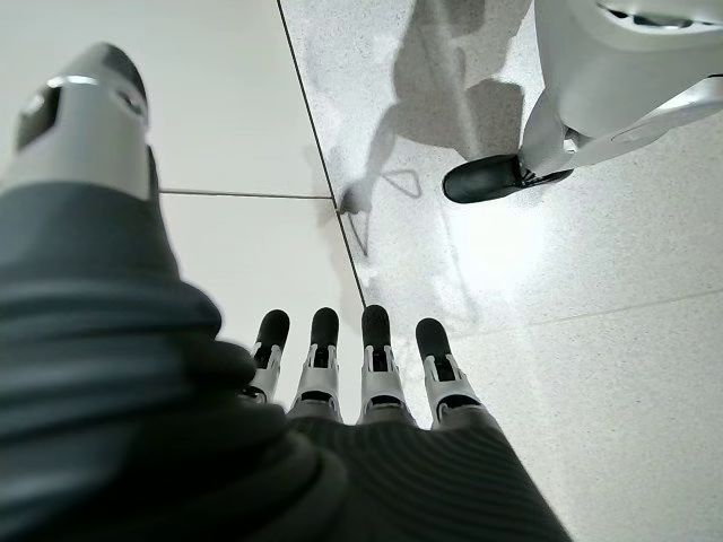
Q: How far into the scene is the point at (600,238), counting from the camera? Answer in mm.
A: About 523 mm
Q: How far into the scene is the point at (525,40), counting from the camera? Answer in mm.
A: About 520 mm
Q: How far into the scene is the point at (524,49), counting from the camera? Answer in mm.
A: About 521 mm
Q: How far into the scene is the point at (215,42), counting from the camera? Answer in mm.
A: About 319 mm
